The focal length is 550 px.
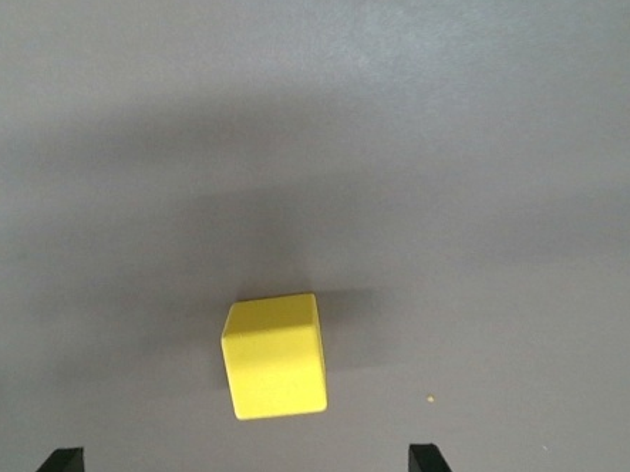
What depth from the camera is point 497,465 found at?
1.164 ft

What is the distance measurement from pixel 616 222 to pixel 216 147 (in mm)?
225

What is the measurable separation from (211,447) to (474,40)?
28.5 cm

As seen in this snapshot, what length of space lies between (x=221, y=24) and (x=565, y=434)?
318 millimetres

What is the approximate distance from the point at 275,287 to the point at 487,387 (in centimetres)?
14.4

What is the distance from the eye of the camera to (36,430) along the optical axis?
342 mm

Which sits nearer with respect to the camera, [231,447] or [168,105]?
[168,105]

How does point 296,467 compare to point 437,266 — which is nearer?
point 437,266

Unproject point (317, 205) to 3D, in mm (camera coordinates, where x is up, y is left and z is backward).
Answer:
(17, -1, -309)

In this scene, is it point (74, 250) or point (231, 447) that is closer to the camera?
point (74, 250)

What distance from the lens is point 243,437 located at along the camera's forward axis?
347 mm

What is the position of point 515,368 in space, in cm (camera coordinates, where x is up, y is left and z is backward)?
(-8.1, -12.1, -33.7)

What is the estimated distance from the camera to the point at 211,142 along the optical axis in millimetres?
298

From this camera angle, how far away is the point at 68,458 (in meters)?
0.135

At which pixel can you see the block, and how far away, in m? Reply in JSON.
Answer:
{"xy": [276, 354], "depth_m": 0.279}

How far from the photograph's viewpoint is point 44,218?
1.006 ft

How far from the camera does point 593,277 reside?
12.71 inches

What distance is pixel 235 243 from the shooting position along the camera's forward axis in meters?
0.314
